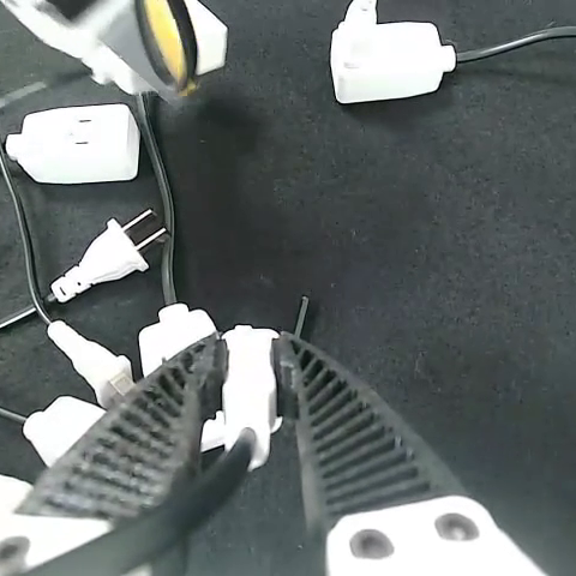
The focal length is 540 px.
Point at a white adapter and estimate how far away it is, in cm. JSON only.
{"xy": [81, 144], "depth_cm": 24.0}
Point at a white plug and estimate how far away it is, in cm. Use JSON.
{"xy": [390, 60], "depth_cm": 24.6}
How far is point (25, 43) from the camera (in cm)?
29.1
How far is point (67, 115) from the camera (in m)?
0.246
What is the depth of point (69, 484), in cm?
8.5
